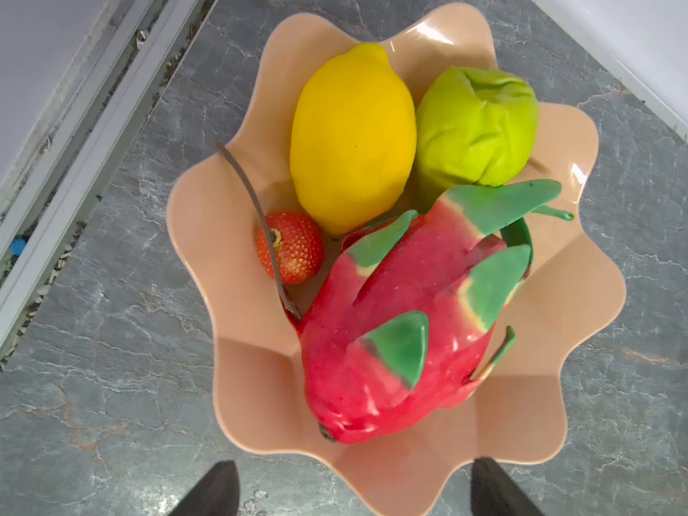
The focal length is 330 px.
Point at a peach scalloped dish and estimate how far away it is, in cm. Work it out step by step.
Location: (259, 390)
Edges: (357, 41), (439, 492)
Apparent size = √((439 − 357)² + (492 − 41)²) = 458 px
Physical size ≈ 22.1 cm
Depth = focal length × physical size / apparent size = 330 × 22.1 / 458 = 15.9 cm
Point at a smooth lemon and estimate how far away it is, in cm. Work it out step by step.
Location: (353, 138)
Edges: (291, 174), (413, 104)
Apparent size = √((413 − 291)² + (174 − 104)²) = 141 px
Physical size ≈ 6.6 cm
Depth = focal length × physical size / apparent size = 330 × 6.6 / 141 = 15.4 cm
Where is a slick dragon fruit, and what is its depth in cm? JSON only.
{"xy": [402, 328], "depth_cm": 12.5}
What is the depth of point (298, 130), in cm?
15.8
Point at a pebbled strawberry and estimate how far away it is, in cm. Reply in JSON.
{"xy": [292, 247], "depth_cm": 16.7}
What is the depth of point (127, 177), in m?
0.20
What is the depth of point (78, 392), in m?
0.20
